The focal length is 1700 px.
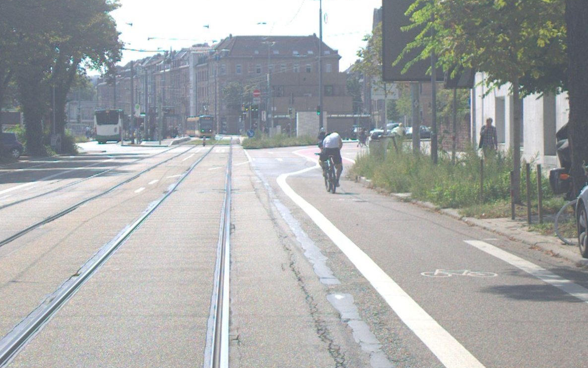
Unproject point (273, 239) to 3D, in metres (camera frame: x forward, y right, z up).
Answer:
(22.95, -0.28, -0.74)

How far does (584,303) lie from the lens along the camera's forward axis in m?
15.1

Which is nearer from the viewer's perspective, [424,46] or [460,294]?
[460,294]

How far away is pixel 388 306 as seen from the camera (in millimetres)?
14561

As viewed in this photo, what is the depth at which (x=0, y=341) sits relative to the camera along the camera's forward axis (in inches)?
476

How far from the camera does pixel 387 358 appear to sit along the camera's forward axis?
11.2 metres

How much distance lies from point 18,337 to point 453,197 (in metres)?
20.7

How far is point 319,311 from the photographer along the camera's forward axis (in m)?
14.0

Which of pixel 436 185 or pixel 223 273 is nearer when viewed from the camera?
pixel 223 273

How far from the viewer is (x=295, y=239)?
22.9 metres

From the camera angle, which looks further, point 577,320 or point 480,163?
point 480,163

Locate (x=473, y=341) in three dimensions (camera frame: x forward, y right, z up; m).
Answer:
(12.14, 1.27, -1.11)

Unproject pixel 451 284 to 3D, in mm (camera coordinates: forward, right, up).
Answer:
(16716, 1539, -971)

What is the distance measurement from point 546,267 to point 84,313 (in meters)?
6.36

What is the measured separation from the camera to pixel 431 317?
13.9 meters

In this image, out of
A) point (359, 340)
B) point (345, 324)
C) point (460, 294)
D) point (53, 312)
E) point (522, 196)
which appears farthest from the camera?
point (522, 196)

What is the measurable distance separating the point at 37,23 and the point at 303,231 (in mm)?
45921

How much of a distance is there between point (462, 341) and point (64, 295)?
470 centimetres

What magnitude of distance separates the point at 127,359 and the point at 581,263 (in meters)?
9.19

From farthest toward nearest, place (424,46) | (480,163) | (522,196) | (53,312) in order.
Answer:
(424,46)
(480,163)
(522,196)
(53,312)

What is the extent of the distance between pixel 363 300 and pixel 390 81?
40.3 m

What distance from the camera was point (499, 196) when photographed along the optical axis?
1254 inches

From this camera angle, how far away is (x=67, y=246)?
2192 cm
